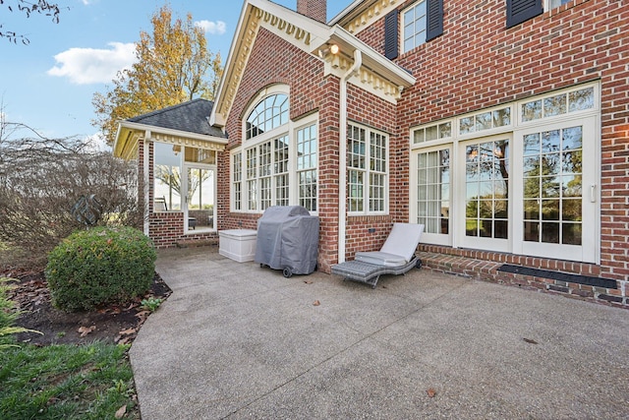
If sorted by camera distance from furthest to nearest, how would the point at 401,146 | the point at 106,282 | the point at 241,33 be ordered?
the point at 241,33 → the point at 401,146 → the point at 106,282

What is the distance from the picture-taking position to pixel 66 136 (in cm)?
455

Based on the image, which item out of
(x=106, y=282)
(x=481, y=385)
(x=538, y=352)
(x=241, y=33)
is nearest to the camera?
(x=481, y=385)

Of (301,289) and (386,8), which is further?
(386,8)

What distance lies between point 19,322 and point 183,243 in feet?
15.7

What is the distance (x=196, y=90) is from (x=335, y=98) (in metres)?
14.1

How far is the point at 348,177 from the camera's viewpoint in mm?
5172

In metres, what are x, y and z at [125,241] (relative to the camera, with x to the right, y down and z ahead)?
(-2.56, 0.43, 3.51)

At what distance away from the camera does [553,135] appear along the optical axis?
4109 mm

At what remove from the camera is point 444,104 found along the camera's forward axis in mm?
5281

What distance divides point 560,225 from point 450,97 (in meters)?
2.97

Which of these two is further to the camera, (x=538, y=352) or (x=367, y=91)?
(x=367, y=91)

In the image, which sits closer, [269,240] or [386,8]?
[269,240]

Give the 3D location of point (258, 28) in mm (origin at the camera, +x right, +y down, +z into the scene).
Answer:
(-1490, -4879, 6953)

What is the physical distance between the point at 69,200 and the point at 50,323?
8.56ft

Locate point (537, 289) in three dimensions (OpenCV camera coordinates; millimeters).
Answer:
(3302, 1181, 3844)

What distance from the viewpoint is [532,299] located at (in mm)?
3535

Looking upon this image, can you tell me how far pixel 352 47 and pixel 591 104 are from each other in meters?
3.70

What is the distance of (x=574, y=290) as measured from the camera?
11.7 ft

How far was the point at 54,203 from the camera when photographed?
454cm

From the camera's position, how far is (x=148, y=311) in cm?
325

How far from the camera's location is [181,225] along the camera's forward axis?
7.89 metres

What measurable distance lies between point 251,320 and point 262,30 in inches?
279
